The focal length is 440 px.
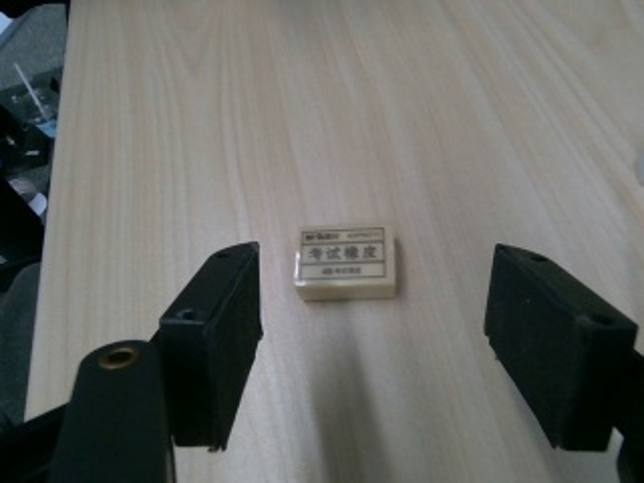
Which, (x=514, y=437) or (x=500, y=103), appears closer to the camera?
(x=514, y=437)

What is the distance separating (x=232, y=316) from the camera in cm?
7.8

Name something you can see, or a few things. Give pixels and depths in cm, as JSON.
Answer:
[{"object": "eraser", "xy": [349, 262], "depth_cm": 14.0}]

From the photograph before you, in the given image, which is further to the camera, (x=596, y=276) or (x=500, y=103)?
(x=500, y=103)

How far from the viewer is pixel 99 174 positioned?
190 millimetres

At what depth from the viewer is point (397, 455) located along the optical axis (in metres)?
0.125

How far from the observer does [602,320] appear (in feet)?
0.222

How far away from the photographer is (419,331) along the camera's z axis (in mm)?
139

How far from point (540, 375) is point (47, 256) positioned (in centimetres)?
17.8

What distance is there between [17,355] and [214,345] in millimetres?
244

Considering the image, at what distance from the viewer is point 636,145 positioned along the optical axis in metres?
0.156

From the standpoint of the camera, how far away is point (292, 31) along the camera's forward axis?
21.2 centimetres

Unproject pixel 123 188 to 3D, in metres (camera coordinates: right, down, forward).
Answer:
(-0.083, -0.022, 0.185)

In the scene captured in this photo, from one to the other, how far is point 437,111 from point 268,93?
0.075 metres

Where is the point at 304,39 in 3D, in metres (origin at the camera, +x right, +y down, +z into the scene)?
(-0.008, -0.097, 0.208)

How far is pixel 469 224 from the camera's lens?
15.3cm

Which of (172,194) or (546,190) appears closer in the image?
(546,190)

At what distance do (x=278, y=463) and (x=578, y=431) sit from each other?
0.284 ft
